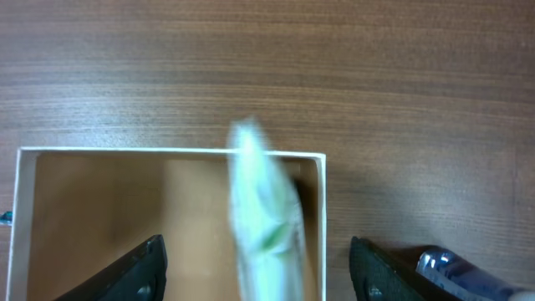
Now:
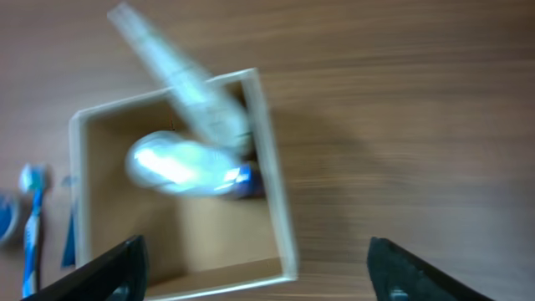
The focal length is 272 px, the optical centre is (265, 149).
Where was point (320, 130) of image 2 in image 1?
[366, 175]
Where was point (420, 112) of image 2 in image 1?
[489, 164]
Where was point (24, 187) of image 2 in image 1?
out of view
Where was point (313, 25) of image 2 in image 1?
[369, 27]
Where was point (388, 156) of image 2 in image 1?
[445, 216]
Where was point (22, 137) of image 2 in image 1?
out of view
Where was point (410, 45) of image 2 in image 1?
[487, 73]
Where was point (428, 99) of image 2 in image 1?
[500, 147]
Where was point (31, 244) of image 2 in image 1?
out of view
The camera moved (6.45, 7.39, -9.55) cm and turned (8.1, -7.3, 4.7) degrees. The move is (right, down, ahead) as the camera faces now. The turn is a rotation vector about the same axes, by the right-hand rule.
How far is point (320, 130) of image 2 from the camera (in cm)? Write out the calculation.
Match in image 1: (366, 175)
Lens distortion: small
With the camera's turn undone = (366, 175) rotated by (-8.1, 7.3, -4.7) degrees = (414, 207)
Parallax in x = 414 − 320 = 94 px
Pixels from centre = 414 − 265 = 149 px
Depth = (focal length × move right − pixels from centre × move ahead) / parallax = (272 × 6.45 − 149 × (-9.55)) / 94 = (1754.4 − (-1422.95)) / 94 = 3177.35 / 94 = 33.8 cm
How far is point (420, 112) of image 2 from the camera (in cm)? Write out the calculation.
Match in image 1: (489, 164)
Lens distortion: small
With the camera's turn undone = (489, 164) rotated by (-8.1, 7.3, -4.7) degrees = (561, 185)
Parallax in x = 561 − 420 = 141 px
Pixels from centre = 561 − 265 = 296 px
Depth = (focal length × move right − pixels from centre × move ahead) / parallax = (272 × 6.45 − 296 × (-9.55)) / 141 = (1754.4 − (-2826.8)) / 141 = 4581.2 / 141 = 32.5 cm
